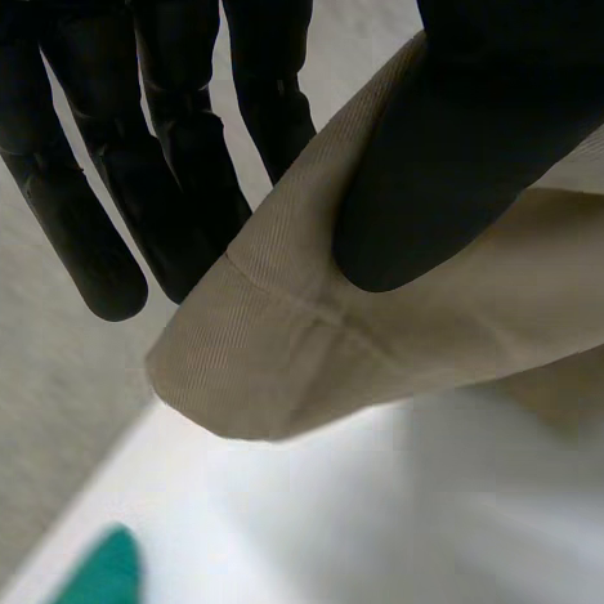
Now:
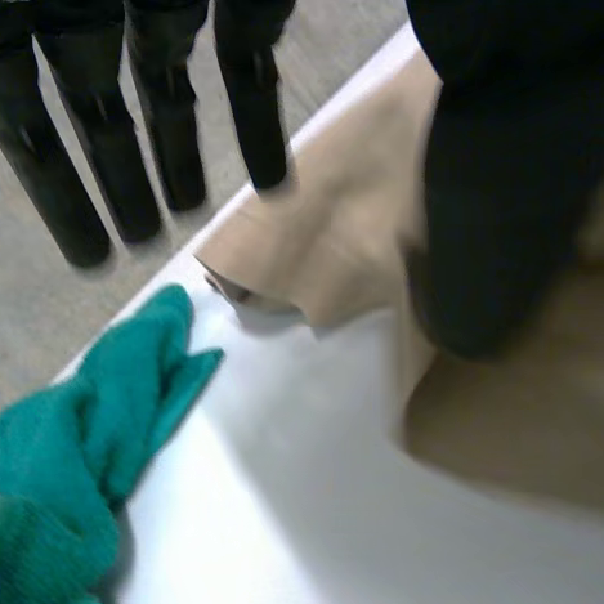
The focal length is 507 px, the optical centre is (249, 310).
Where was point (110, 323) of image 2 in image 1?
[38, 534]
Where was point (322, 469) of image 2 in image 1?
out of view
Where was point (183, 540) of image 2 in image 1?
out of view
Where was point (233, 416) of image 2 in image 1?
out of view
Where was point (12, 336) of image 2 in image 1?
out of view
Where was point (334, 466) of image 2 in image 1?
out of view
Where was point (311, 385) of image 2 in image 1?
out of view
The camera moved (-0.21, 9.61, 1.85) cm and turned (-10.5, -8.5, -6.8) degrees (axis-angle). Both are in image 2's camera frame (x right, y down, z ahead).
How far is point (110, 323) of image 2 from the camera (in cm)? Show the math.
In image 1: (38, 534)
Lens distortion: small
Without the rotation = (38, 534) rotated by (10.5, 8.5, 6.8) degrees = (114, 403)
Disparity in y = 403 - 323 = 80 px
Pixels from centre = 403 - 310 = 93 px
Depth = (focal length * move down - pixels from centre * move ahead) / disparity = (507 * 9.61 - 93 * 1.85) / 80 = (4872.27 - 172.05) / 80 = 4700.22 / 80 = 58.8 cm
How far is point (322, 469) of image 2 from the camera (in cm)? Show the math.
In image 1: out of view, so can't triangulate
Depth by eye: about 17.2 cm
